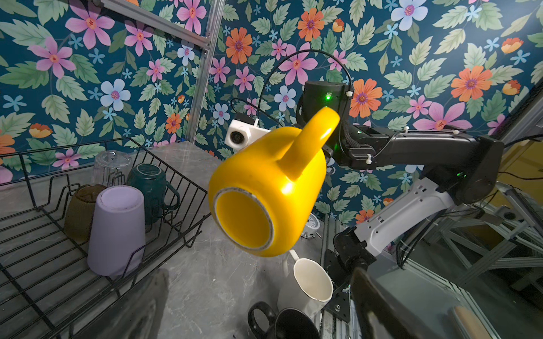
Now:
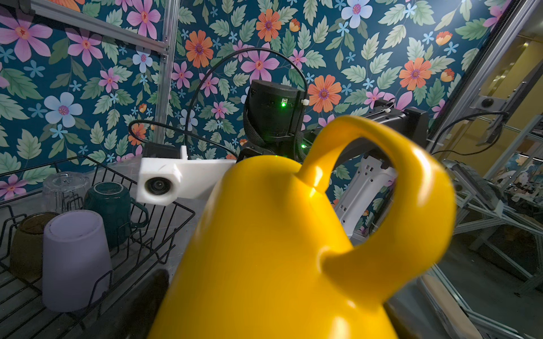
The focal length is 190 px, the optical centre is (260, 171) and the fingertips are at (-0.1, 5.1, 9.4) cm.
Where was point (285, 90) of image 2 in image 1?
[332, 85]
